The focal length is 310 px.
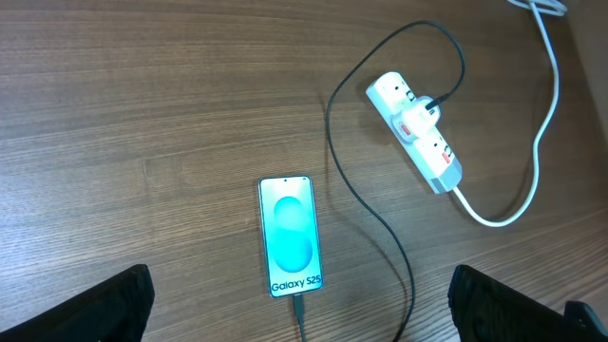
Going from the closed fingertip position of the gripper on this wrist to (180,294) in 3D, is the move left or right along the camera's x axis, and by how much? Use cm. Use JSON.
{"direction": "left", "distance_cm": 13.7}

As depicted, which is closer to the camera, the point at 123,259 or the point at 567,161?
the point at 123,259

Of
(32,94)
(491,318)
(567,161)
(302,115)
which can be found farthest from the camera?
(567,161)

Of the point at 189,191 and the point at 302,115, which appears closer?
the point at 189,191

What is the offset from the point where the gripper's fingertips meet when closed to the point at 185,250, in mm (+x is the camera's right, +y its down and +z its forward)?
(-134, 55, 254)

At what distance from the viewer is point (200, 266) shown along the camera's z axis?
0.35 m

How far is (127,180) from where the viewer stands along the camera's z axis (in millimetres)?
341

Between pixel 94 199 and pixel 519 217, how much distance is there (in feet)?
2.17

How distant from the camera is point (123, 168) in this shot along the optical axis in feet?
1.12

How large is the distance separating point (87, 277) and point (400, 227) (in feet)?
1.29

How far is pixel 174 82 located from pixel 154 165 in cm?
10.8

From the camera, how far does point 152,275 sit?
1.091ft

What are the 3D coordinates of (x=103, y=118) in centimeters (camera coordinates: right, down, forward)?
(-22.7, -6.0, 34.3)

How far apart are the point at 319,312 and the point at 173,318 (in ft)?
0.57

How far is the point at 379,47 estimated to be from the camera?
509mm

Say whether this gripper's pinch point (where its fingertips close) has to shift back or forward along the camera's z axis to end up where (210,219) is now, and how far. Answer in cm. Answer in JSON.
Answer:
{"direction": "forward", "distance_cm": 27.0}

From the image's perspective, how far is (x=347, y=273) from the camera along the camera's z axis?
0.41m

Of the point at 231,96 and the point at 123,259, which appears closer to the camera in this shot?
the point at 123,259

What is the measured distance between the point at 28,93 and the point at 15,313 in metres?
0.22

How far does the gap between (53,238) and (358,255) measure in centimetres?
35.2

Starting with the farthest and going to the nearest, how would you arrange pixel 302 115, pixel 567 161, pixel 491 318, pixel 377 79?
pixel 567 161 → pixel 377 79 → pixel 302 115 → pixel 491 318

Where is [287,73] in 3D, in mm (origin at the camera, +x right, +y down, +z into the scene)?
(-25, -140, 439)

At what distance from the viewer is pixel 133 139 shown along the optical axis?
351mm

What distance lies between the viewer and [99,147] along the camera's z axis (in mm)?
337

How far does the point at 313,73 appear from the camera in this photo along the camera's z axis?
0.45 m

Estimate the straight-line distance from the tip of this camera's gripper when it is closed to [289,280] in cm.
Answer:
30.0

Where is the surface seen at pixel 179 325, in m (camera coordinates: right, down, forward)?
(-0.137, 0.167, 0.333)
